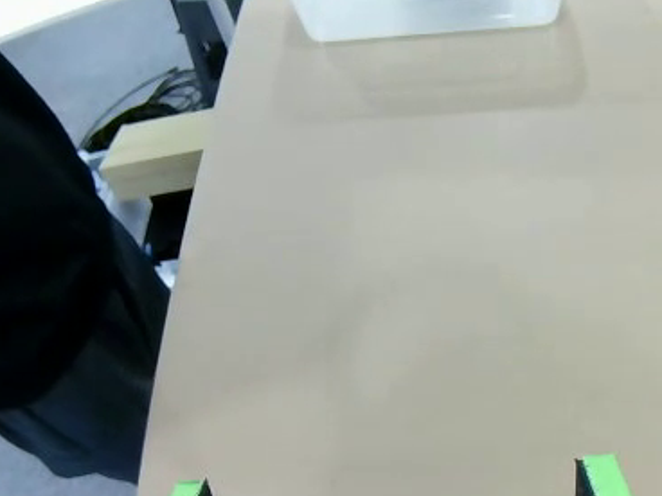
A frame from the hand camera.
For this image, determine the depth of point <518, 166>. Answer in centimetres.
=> It's 59.0 cm away.
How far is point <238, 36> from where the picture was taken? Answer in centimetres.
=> It's roughly 79.7 cm from the lens.
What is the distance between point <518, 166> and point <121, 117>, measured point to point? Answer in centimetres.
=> The distance is about 175.7 cm.
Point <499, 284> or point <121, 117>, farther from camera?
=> Point <121, 117> is farther.
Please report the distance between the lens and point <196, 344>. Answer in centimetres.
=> Depth: 55.7 cm.
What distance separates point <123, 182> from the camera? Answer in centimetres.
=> About 176.7 cm from the camera.
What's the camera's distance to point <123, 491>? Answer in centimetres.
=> Approximately 150.0 cm.
